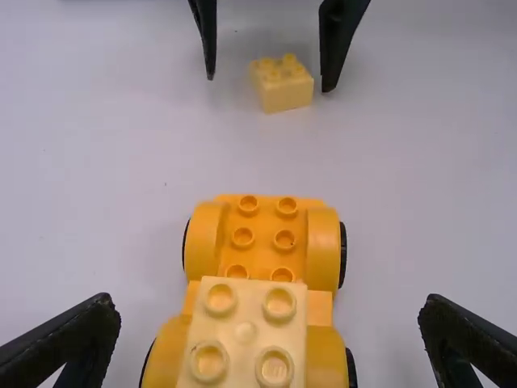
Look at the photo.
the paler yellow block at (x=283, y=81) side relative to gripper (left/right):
Right
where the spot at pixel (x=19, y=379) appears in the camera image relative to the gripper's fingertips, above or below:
Below
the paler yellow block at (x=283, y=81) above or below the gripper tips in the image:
Above
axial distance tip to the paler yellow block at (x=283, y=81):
0.137 m
